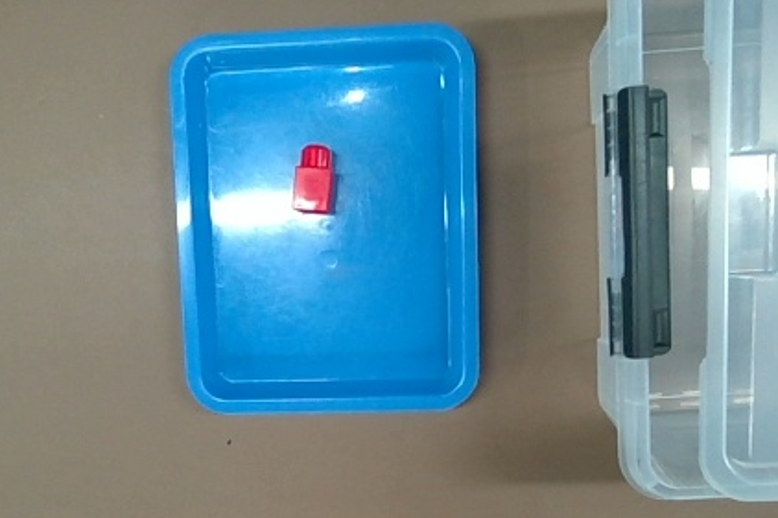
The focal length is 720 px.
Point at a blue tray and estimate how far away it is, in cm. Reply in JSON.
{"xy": [341, 310], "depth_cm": 66.1}
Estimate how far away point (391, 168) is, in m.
0.642
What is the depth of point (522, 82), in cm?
62.6
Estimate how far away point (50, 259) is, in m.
0.670
